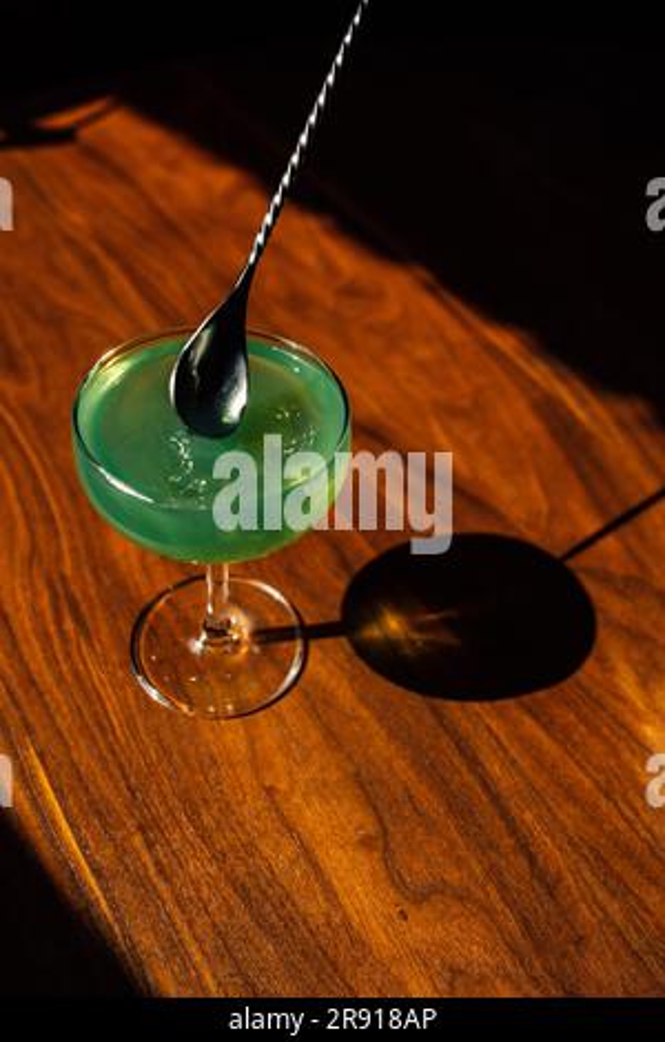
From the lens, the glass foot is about 74cm away.
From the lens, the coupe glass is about 67cm away.
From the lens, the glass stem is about 75cm away.
